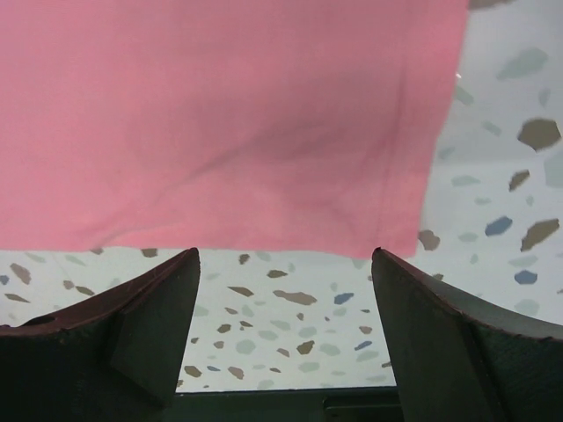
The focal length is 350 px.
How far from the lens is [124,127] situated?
0.183m

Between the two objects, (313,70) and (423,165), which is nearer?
(313,70)

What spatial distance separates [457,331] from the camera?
0.075 m

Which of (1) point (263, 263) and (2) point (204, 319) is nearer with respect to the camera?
(1) point (263, 263)

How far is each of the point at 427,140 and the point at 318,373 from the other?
0.223 meters

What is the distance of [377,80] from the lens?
0.162 meters

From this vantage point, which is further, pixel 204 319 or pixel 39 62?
pixel 204 319

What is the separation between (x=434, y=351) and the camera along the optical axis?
0.286ft

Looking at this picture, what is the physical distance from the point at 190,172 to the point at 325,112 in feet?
0.270

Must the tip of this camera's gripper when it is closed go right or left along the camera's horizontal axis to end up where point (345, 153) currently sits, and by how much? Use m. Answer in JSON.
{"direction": "right", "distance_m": 0.032}

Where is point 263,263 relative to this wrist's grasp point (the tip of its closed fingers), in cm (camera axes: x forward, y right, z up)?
(8.3, -1.5, -1.4)

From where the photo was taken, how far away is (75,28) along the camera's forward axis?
0.156 meters

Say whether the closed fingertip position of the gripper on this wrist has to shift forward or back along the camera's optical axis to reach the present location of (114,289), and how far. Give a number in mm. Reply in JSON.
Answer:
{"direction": "back", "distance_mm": 51}

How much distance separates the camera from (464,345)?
72mm

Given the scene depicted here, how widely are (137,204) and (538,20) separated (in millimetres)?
222

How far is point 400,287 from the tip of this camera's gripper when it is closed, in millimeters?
53

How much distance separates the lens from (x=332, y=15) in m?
0.148

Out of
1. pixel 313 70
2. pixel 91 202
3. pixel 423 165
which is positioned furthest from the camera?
pixel 91 202

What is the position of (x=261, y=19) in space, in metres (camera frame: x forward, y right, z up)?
(0.150, -0.012, 0.086)

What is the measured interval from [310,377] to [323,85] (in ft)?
0.826

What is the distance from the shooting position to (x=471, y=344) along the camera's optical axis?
0.228 feet

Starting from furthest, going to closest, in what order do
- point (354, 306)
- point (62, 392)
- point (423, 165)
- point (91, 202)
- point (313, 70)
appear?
point (354, 306) → point (91, 202) → point (423, 165) → point (313, 70) → point (62, 392)

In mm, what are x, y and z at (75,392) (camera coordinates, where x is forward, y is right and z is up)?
(64, -40, -33)

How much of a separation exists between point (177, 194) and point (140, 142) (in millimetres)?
36

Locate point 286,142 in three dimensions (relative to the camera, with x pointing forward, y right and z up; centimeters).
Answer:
(18.3, -0.1, 3.9)

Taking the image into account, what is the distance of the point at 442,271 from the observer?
22.7 cm

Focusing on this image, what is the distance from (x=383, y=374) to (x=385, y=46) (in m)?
0.261
